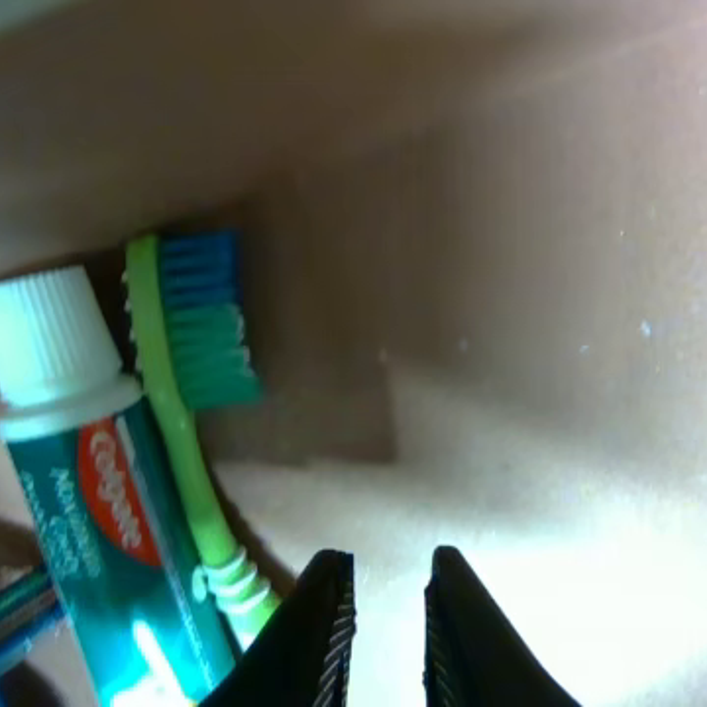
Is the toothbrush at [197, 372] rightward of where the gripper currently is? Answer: no
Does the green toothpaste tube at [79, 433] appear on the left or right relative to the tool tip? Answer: My answer: left.
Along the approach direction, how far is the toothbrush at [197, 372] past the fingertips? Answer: 2.4 cm forward.
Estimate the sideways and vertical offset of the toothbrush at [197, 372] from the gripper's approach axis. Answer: Go 2.9 cm left and 2.3 cm up.
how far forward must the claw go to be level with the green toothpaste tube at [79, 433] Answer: Close to 1.0 cm.
